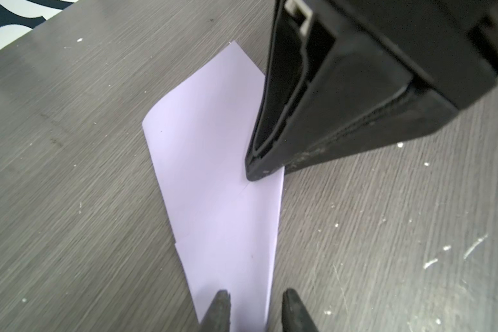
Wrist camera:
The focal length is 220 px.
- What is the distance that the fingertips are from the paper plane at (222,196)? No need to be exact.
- Roughly 0.07 meters.
